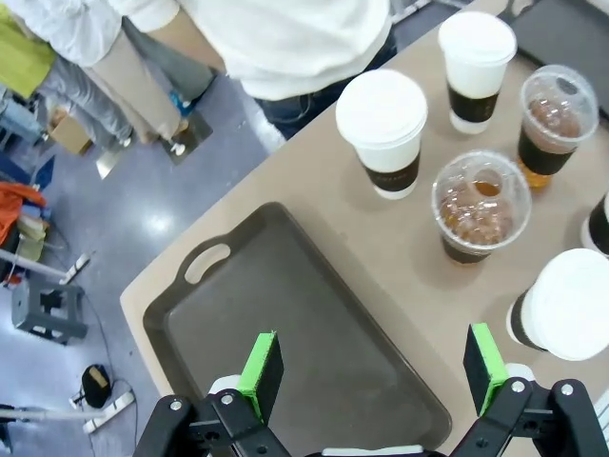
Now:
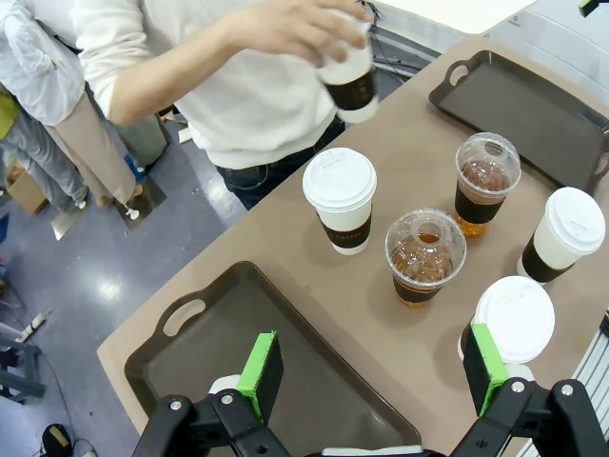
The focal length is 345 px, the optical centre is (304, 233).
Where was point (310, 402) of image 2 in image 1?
[336, 366]
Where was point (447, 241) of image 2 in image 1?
[509, 195]
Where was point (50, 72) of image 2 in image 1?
[82, 14]
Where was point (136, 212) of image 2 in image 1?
[182, 147]
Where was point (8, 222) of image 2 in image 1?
[53, 165]
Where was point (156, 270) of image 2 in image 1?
[201, 206]
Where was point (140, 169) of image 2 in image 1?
[186, 104]
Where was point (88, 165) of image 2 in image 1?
[130, 102]
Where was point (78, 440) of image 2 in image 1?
[117, 380]
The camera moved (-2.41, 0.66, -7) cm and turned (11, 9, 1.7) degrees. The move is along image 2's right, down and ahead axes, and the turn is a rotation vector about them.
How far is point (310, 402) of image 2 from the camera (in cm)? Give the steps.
Same point in image 1: (336, 366)
Lens distortion: too large to triangulate
Depth ≈ 44.1 cm
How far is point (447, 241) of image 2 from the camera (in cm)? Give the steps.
Same point in image 1: (509, 195)
Lens distortion: too large to triangulate
Depth ≈ 35.9 cm
